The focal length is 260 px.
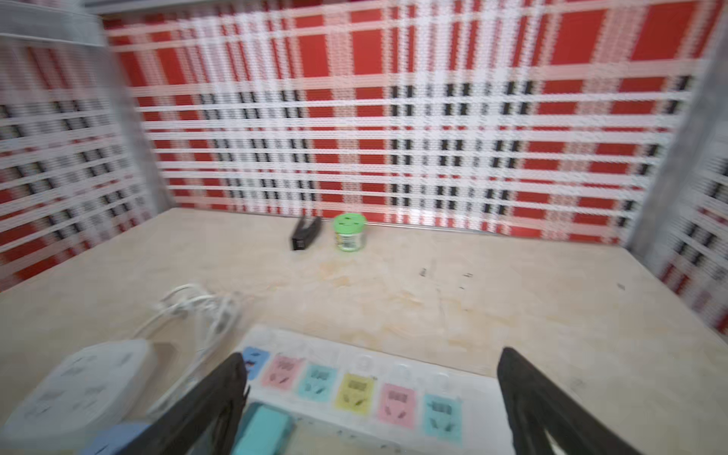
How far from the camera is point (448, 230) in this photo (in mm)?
601

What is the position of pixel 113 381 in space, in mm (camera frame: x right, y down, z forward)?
(-275, 161, 273)

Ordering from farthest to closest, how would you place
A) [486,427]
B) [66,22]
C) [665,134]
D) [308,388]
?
1. [66,22]
2. [665,134]
3. [308,388]
4. [486,427]

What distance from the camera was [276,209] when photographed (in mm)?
743

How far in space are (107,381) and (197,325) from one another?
4.23 inches

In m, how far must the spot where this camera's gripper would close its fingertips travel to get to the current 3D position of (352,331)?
0.278

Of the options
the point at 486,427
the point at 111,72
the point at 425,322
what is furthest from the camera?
the point at 111,72

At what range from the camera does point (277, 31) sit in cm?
52.3

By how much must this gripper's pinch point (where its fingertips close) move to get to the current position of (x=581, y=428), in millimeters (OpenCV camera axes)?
(53, -3, -33)

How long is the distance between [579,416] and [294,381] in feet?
0.868

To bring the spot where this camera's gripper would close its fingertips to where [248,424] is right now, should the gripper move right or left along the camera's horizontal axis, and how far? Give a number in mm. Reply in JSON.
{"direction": "left", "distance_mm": 110}

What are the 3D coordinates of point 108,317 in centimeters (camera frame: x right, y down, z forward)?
(-40.4, 14.0, 39.4)

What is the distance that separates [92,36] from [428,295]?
2.906 feet

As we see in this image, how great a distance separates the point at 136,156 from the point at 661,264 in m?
1.242

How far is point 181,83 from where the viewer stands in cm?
61.7

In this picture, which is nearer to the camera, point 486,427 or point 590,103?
point 486,427

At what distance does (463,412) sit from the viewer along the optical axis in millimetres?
236

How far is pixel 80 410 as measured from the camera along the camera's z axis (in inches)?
9.86

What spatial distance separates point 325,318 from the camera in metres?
0.377

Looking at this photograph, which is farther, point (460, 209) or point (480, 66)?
point (460, 209)

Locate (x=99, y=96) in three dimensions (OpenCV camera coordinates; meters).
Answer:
(-0.658, -0.286, 0.621)

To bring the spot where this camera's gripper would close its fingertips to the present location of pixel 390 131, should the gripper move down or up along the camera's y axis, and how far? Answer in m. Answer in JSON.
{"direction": "up", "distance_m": 0.241}

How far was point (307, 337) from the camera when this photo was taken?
312 millimetres

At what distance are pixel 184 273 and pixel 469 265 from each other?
0.537 meters

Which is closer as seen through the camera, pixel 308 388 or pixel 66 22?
pixel 308 388

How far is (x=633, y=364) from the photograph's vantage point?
297mm

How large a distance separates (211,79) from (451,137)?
570 millimetres
